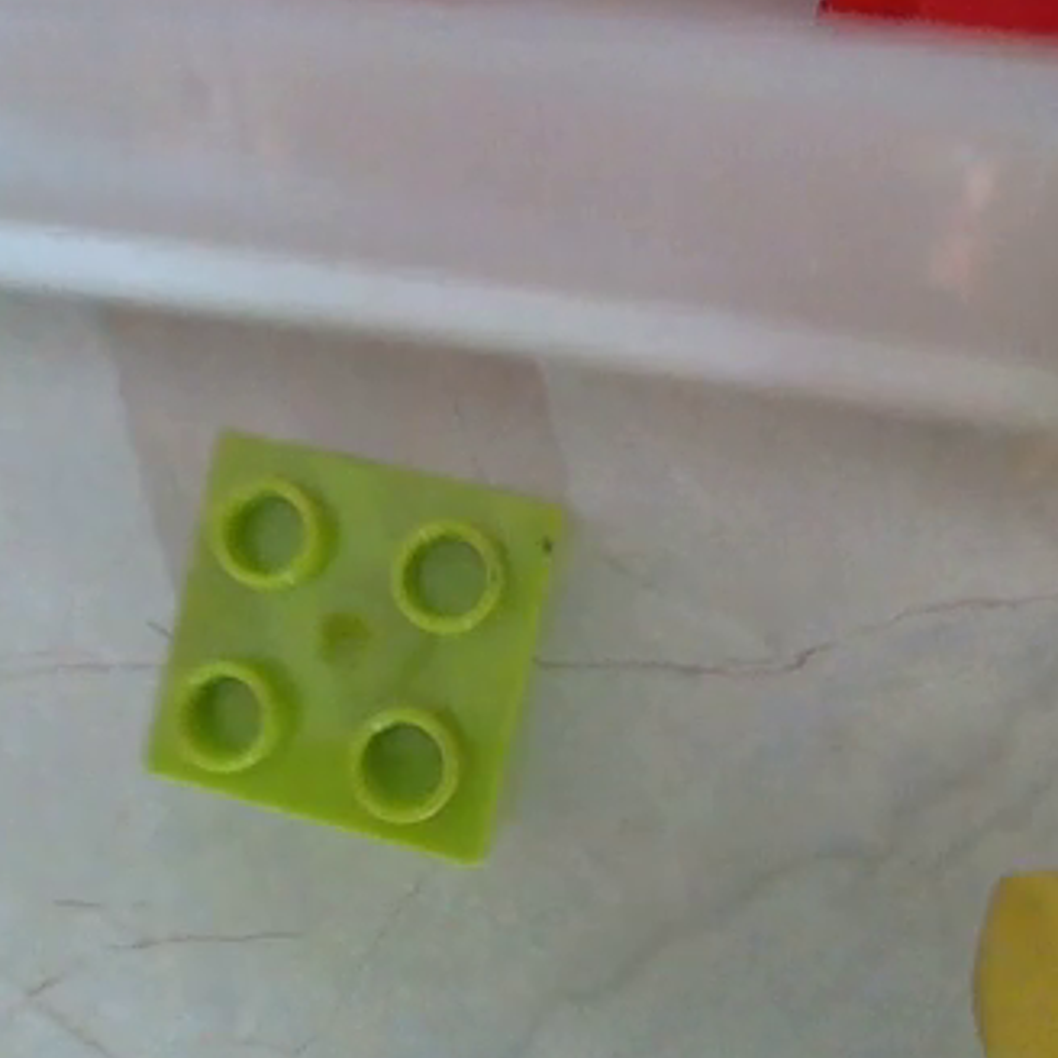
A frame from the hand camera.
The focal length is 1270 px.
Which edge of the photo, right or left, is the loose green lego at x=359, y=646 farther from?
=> right
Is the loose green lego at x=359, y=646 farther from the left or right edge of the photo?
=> right
